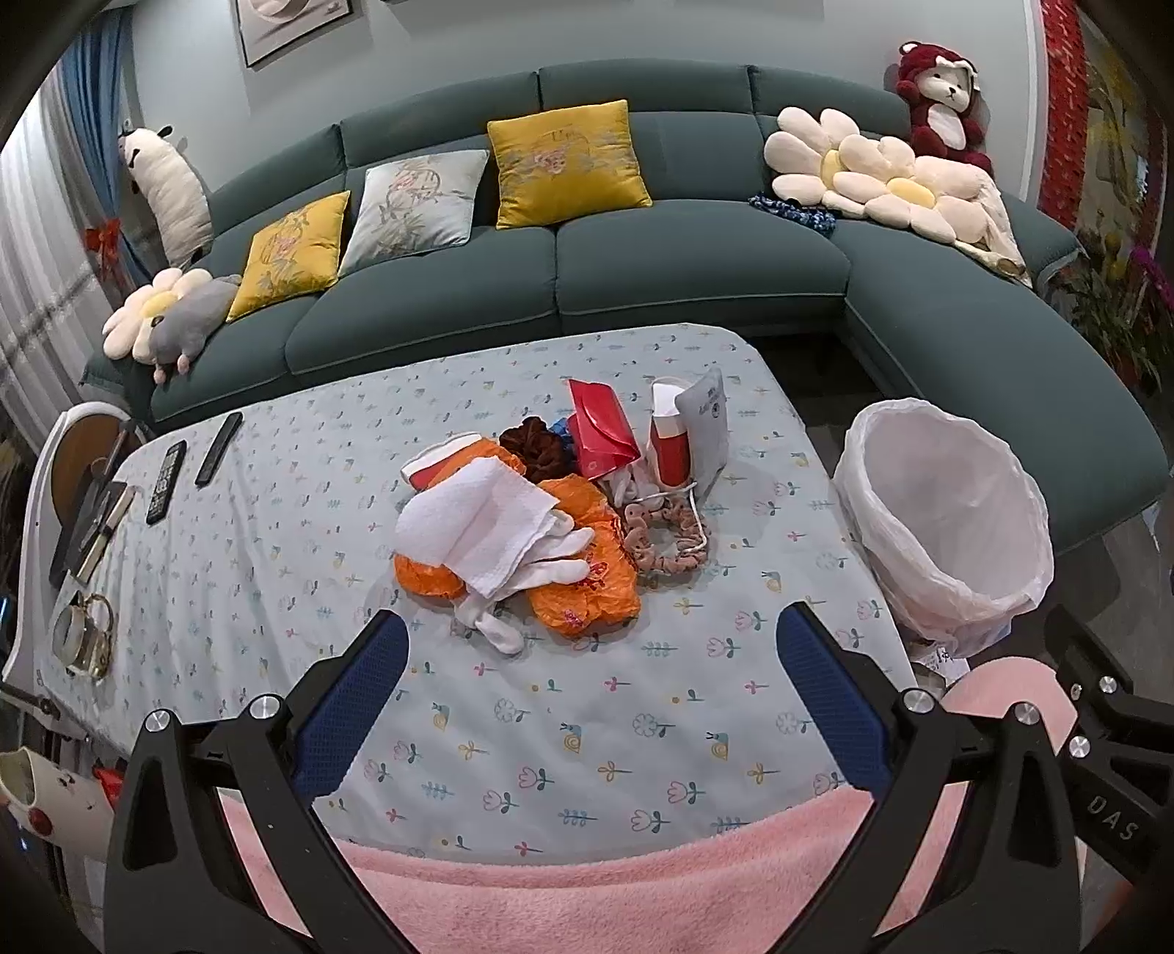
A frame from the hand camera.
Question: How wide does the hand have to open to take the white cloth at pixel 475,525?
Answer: 0.087m.

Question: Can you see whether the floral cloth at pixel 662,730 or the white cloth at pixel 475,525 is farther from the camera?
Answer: The white cloth.

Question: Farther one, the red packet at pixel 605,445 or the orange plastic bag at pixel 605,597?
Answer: The red packet.

